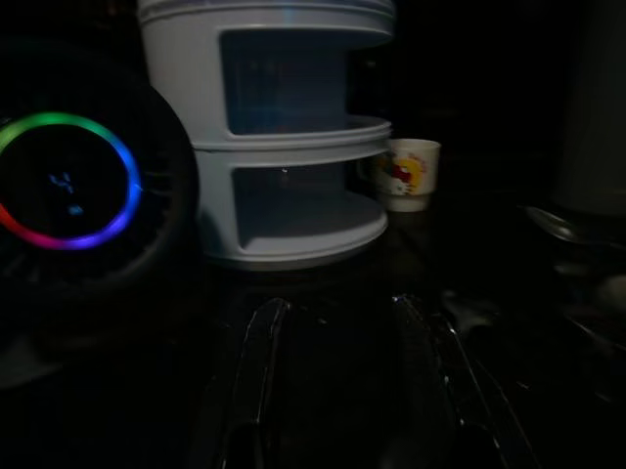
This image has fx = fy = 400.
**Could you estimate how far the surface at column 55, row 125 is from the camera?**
20.6 centimeters

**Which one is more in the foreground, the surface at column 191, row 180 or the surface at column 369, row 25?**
the surface at column 191, row 180

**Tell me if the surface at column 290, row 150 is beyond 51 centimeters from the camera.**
no

